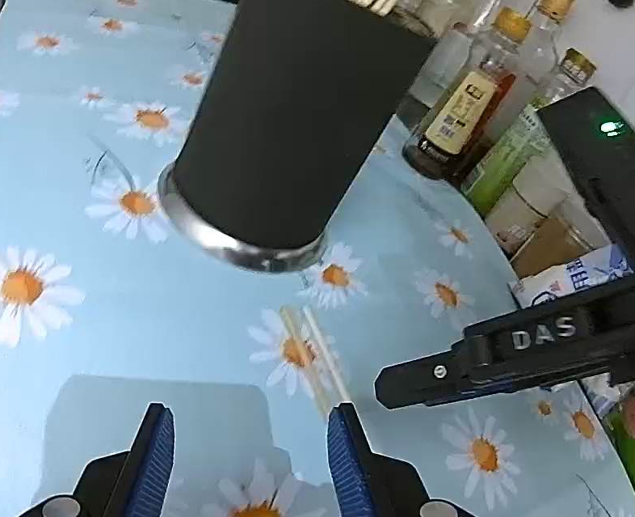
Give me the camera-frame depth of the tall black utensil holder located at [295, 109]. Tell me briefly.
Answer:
Its depth is about 24.2 cm.
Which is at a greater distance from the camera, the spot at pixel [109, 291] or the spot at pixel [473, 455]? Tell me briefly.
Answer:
That would be the spot at pixel [473, 455].
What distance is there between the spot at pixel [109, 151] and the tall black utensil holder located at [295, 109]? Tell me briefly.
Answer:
I'd say 15.2 cm.
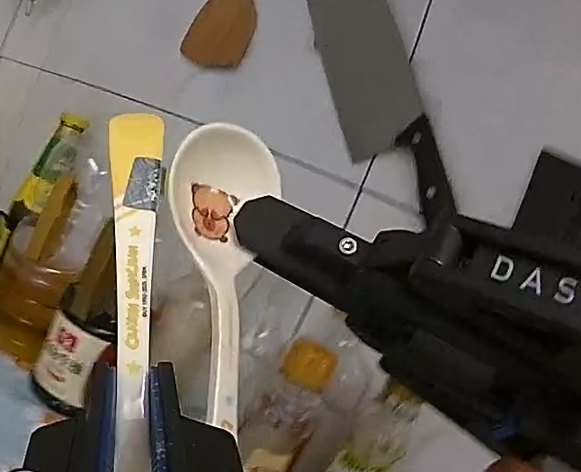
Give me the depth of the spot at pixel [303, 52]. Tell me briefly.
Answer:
Its depth is about 53.4 cm.
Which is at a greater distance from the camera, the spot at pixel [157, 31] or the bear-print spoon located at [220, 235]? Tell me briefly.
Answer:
That would be the spot at pixel [157, 31].
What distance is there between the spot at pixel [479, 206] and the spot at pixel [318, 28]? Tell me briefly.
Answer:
I'd say 23.1 cm.
